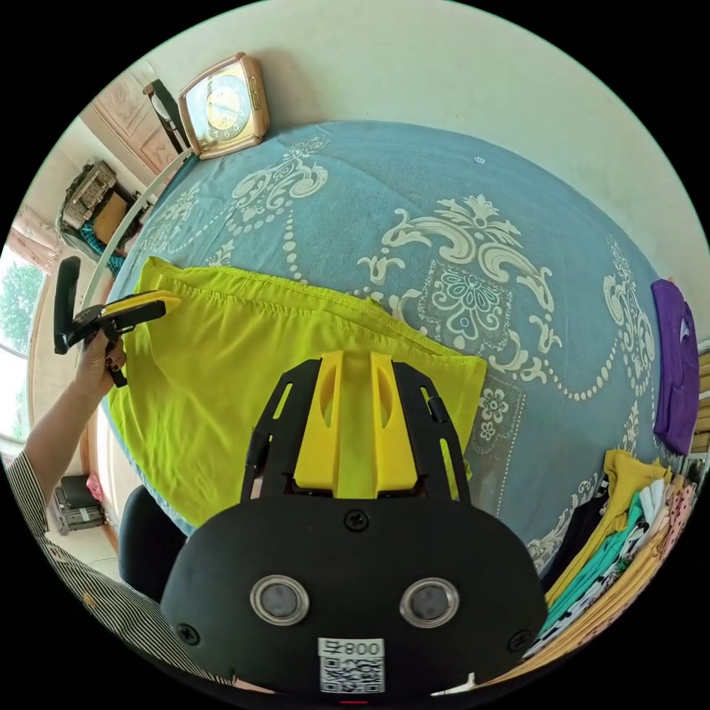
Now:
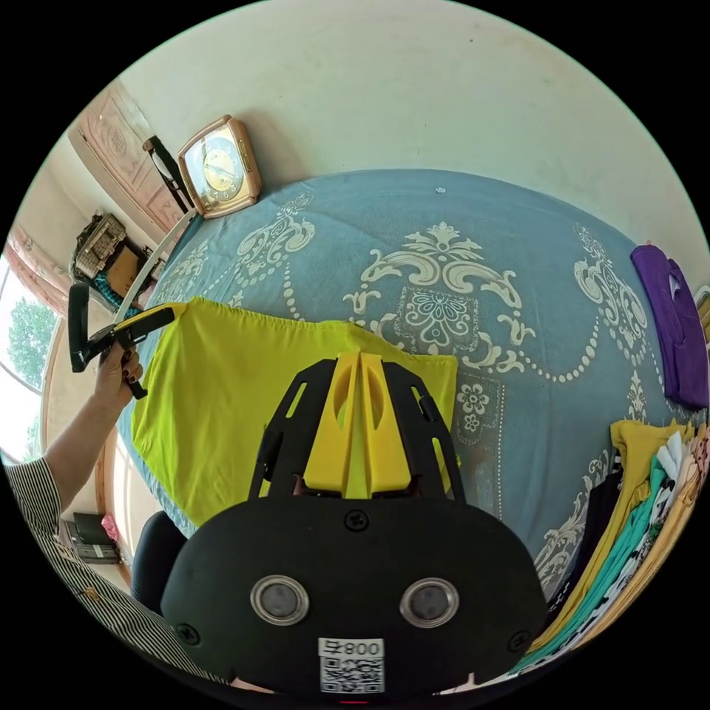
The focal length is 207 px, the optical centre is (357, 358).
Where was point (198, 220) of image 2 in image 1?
[193, 161]
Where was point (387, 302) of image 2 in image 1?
[411, 275]
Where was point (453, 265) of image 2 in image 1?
[490, 247]
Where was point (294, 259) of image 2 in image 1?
[300, 207]
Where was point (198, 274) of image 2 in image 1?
[186, 218]
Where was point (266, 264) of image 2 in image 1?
[265, 210]
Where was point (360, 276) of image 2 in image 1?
[381, 238]
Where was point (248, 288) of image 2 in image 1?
[241, 236]
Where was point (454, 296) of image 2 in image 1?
[488, 283]
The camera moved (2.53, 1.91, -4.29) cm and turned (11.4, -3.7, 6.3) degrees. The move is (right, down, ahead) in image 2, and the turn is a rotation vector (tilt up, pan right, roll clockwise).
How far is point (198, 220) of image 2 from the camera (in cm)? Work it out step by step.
Match in image 1: (193, 161)
Lens distortion: too large to triangulate
Estimated depth ≈ 55.4 cm
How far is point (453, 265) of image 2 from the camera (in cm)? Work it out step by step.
Match in image 1: (490, 247)
Lens distortion: too large to triangulate
Estimated depth ≈ 25.3 cm
